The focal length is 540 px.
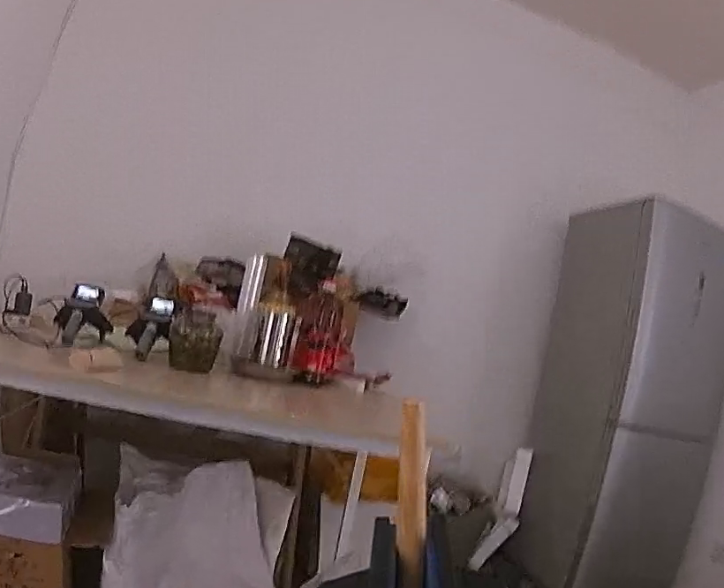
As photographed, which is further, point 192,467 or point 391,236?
point 391,236

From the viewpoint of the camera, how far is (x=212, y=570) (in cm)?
124.7

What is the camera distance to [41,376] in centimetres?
79.7

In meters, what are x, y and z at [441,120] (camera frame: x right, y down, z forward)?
(0.325, -0.761, 2.261)

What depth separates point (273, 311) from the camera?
1.31 meters

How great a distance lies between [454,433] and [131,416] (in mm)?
1265

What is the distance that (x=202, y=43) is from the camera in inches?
82.87

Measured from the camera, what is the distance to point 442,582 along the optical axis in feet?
0.28

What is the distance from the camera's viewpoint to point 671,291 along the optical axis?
1.77m

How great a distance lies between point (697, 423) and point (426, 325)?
3.827 feet

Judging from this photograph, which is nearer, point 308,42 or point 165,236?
point 165,236

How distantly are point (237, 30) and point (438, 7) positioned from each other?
91.9cm

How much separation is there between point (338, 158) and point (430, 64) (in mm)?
636

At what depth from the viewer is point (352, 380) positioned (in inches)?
55.47

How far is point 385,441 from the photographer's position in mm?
888

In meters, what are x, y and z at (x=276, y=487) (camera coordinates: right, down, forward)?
(-0.239, 0.521, 1.407)

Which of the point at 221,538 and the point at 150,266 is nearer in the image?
the point at 221,538

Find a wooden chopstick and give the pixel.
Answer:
[411,464]

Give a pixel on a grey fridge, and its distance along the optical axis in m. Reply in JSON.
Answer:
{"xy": [648, 394], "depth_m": 1.736}

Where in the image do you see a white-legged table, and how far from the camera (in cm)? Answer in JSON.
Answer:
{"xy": [242, 403], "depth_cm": 90.8}
